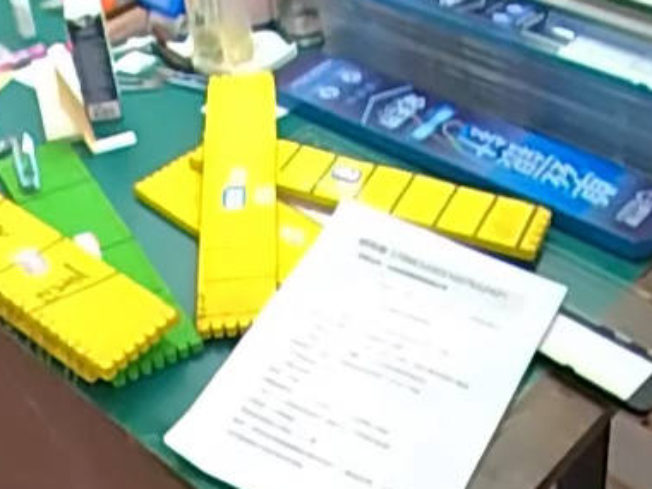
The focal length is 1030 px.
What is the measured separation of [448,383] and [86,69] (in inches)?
20.95

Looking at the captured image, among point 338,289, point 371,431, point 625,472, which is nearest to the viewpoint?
point 371,431

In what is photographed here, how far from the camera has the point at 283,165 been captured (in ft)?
3.355

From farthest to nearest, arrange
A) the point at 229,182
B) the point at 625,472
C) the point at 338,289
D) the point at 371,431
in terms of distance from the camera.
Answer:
1. the point at 625,472
2. the point at 229,182
3. the point at 338,289
4. the point at 371,431

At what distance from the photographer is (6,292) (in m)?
0.874

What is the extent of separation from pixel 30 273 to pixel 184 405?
18.9 centimetres

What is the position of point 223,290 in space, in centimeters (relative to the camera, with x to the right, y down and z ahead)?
(-9.0, 4.1, 90.3)

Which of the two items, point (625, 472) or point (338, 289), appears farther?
point (625, 472)

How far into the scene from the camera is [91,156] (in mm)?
1088

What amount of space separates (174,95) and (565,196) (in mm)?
454

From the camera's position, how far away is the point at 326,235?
96.0 centimetres

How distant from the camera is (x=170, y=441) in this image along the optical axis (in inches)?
30.99

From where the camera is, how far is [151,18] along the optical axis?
1281mm

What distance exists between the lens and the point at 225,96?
1125 mm

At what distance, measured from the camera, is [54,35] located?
4.133ft

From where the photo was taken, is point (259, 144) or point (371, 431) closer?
point (371, 431)

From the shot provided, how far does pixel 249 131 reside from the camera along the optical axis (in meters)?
1.056

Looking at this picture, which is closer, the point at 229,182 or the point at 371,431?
the point at 371,431

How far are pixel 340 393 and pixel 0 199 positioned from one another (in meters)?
0.406

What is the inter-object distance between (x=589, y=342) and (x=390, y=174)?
0.875 feet

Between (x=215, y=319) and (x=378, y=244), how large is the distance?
165 millimetres

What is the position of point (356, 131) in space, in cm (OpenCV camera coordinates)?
(3.1, -11.9, 108.1)

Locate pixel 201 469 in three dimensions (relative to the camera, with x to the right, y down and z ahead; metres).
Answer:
(-0.094, 0.169, 0.779)
